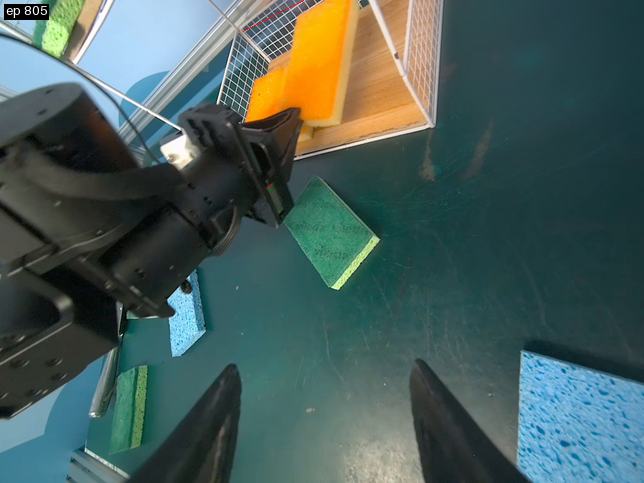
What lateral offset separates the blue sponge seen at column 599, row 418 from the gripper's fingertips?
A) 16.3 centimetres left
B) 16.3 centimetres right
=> B) 16.3 centimetres right
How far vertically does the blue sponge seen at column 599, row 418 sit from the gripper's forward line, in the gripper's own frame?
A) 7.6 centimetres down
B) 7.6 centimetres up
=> A) 7.6 centimetres down
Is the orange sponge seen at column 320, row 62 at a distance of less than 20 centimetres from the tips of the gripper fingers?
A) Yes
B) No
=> B) No
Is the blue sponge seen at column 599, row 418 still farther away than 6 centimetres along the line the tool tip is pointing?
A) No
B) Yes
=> A) No
